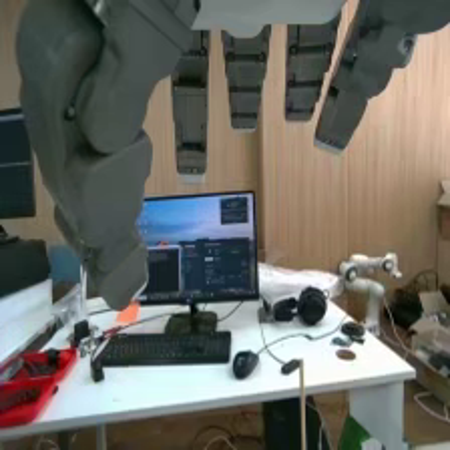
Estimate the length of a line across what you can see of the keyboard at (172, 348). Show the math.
True size ≈ 43.3 cm
Edge pixels: (103, 350), (229, 348)
Size in the image = sqrt((229 - 103)^2 + (350 - 348)^2) = 126 px
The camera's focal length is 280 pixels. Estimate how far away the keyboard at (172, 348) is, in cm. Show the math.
Distance from the camera = focal length * true size / size in the image = 280 * 43.3 / 126 = 96.2 cm
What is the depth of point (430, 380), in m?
1.89
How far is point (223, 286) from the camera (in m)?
1.07
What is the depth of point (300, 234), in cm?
270.3
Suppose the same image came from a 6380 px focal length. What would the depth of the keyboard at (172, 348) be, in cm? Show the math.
Distance from the camera = focal length * true size / size in the image = 6380 * 43.3 / 126 = 2192.5 cm
